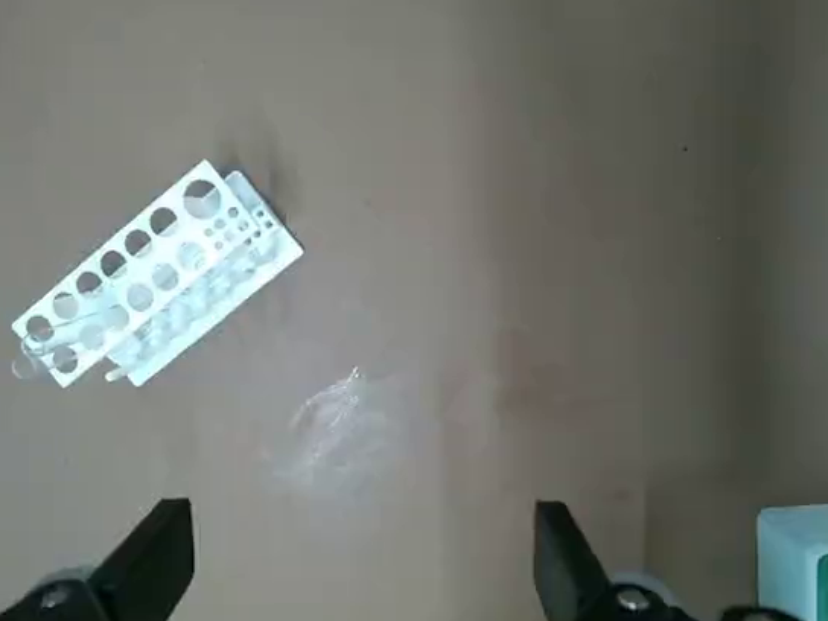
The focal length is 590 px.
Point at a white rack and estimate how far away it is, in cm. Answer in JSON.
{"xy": [151, 279], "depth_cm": 48.4}
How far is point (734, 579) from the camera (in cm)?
60.7
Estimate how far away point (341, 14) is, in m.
0.54
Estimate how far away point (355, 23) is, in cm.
53.9
